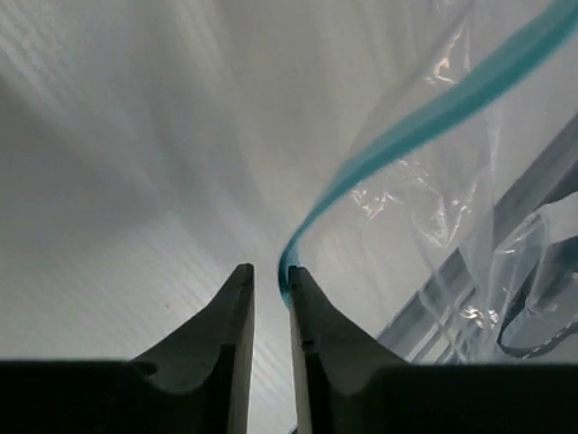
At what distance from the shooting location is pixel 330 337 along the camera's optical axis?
90mm

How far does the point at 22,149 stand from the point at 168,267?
64 millimetres

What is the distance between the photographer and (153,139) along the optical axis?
152 mm

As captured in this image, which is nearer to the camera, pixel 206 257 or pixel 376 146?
pixel 206 257

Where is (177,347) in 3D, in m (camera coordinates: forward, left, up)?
(0.084, 0.019, -0.022)

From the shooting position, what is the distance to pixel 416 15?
0.683ft

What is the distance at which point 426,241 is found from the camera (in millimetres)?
281

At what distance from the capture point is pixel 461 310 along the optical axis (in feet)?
1.133

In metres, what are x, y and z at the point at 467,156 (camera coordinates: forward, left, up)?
(0.276, -0.099, 0.034)

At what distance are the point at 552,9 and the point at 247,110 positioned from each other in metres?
0.213

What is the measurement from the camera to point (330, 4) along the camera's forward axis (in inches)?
6.96

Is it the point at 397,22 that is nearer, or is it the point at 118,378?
the point at 118,378

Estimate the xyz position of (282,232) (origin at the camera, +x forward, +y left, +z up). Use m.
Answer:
(0.204, 0.003, -0.006)

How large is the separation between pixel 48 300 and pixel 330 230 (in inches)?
4.73

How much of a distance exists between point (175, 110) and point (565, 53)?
0.889ft

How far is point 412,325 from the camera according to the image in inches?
12.24

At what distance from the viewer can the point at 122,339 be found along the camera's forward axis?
0.171m

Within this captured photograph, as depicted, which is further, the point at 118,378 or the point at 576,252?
the point at 576,252

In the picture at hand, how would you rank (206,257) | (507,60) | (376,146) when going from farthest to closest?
1. (507,60)
2. (376,146)
3. (206,257)

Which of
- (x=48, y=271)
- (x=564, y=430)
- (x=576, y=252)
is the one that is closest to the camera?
(x=564, y=430)

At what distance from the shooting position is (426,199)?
265 millimetres

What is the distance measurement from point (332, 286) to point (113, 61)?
0.482 ft

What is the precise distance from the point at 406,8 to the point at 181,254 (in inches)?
5.30
